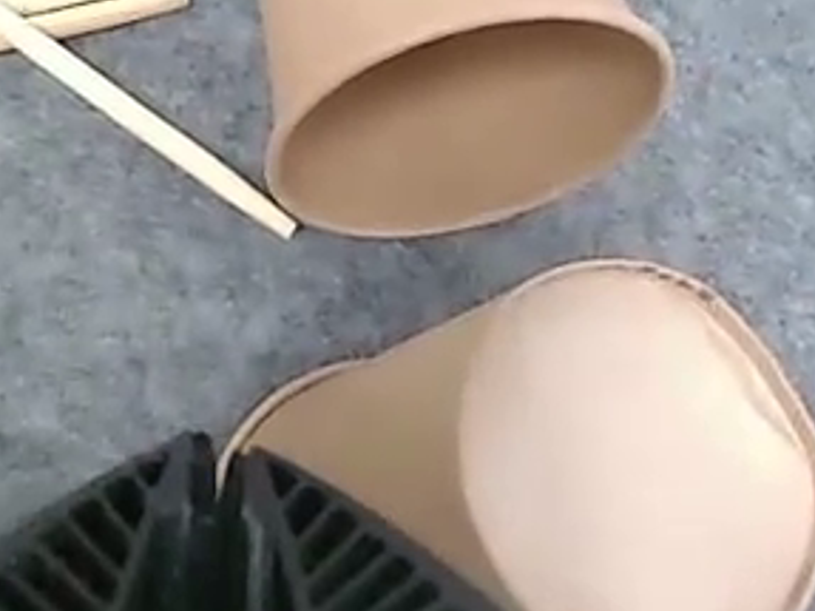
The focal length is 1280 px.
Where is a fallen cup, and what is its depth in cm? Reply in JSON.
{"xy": [606, 478], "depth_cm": 15.9}
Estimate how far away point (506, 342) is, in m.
0.16
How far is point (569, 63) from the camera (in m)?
0.25
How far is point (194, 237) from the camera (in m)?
0.25
